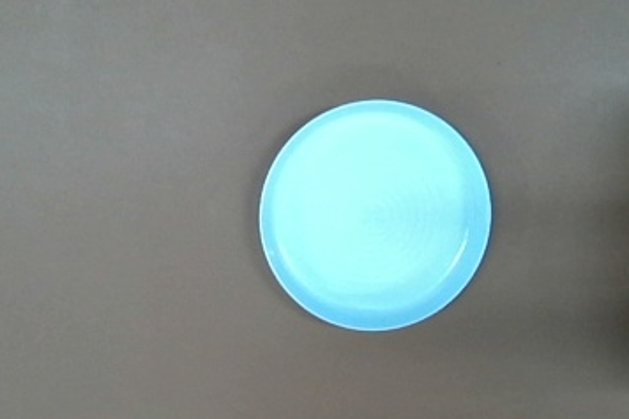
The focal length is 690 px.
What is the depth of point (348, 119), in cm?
54.7
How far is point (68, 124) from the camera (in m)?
0.56
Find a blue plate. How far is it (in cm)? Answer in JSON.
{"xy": [375, 207], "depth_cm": 56.4}
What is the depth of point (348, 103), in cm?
55.2
